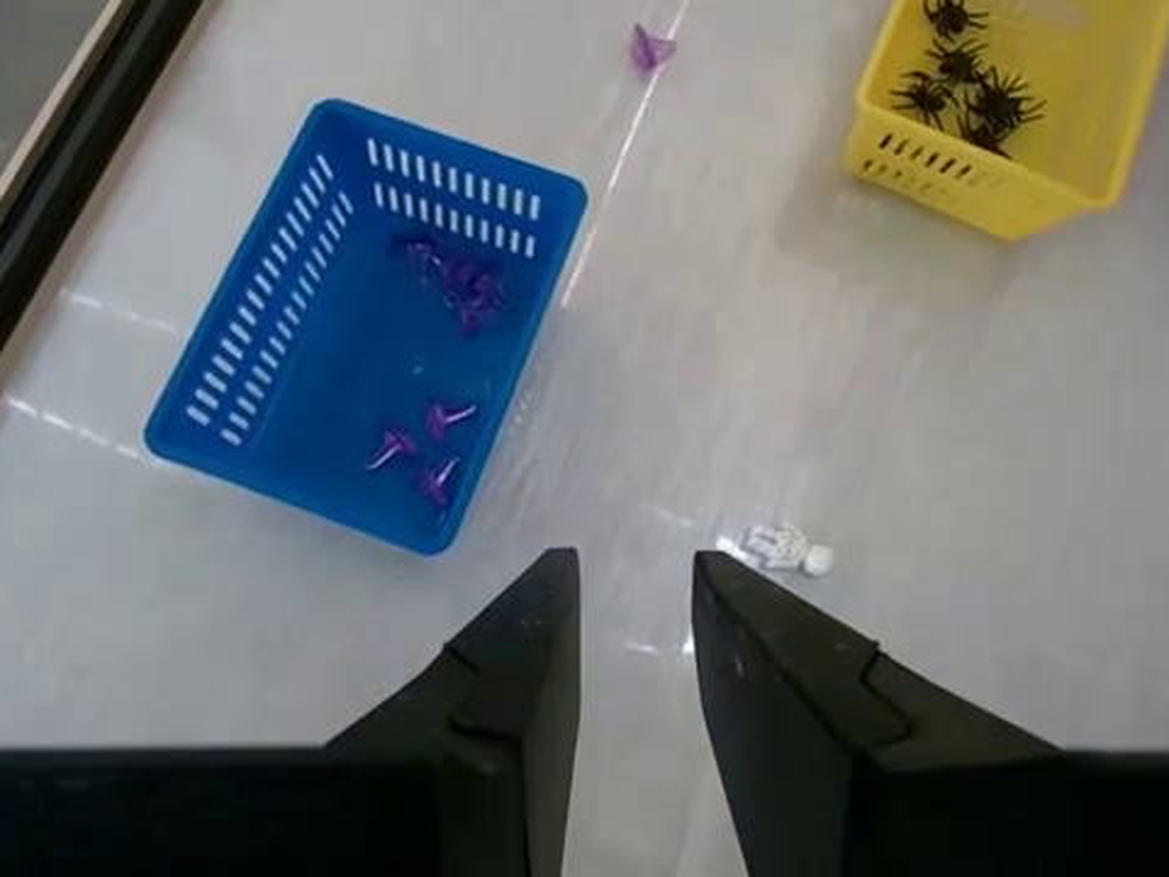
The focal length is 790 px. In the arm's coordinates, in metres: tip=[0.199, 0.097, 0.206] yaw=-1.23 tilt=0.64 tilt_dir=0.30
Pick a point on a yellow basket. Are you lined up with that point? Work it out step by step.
Yellow basket: pixel (1082, 47)
Where the gripper would land, going straight down: (580, 652)
Offset right in the picture: about 0.252 m
Offset up in the picture: about 0.288 m
Picture right, in the arm's axes = (cos(yaw), sin(yaw)) = (cos(-1.23), sin(-1.23)) = (0.334, -0.942)
Picture up, in the arm's axes = (-sin(yaw), cos(yaw)) = (0.942, 0.334)
Move = offset right * picture right + offset up * picture up = 0.252 * (0.334, -0.942) + 0.288 * (0.942, 0.334) = (0.355, -0.141) m
New position = tip + move = (0.199, 0.097) + (0.355, -0.141) = (0.554, -0.044) m
Distance to move = sqrt(0.355^2 + (-0.141)^2) = 0.382 m
Lined up (within 0.02 m)? 0.382 >= 0.02, so no
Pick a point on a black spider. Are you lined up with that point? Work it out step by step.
Black spider: pixel (926, 96)
Where the gripper would land, going straight down: (580, 652)
Offset right in the picture: about 0.172 m
Offset up in the picture: about 0.263 m
Picture right, in the arm's axes = (cos(yaw), sin(yaw)) = (cos(-1.23), sin(-1.23)) = (0.334, -0.942)
Picture up, in the arm's axes = (-sin(yaw), cos(yaw)) = (0.942, 0.334)
Move = offset right * picture right + offset up * picture up = 0.172 * (0.334, -0.942) + 0.263 * (0.942, 0.334) = (0.305, -0.074) m
New position = tip + move = (0.199, 0.097) + (0.305, -0.074) = (0.504, 0.023) m
Distance to move = sqrt(0.305^2 + (-0.074)^2) = 0.314 m
Lined up (within 0.02 m)? 0.314 >= 0.02, so no
